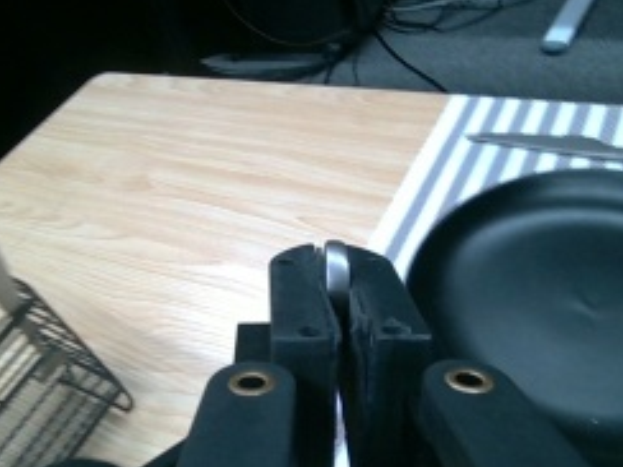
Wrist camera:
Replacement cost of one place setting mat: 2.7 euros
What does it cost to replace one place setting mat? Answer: 2.7 euros
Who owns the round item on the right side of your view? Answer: Can't tell from the photo.
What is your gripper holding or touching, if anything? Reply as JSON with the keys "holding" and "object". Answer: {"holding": true, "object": "a thin, silvery metallic item"}
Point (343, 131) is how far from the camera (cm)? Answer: 52.8
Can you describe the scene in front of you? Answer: A light wood-patterned table holds a dark round plate and a knife on a grey and white striped mat. A dark wire basket or rack is partly visible at the left edge, and my black gripper is in the foreground. Beyond the table there are dark cables on a grey floor.
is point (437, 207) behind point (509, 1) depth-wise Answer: no
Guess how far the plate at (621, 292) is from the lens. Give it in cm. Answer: 33.9
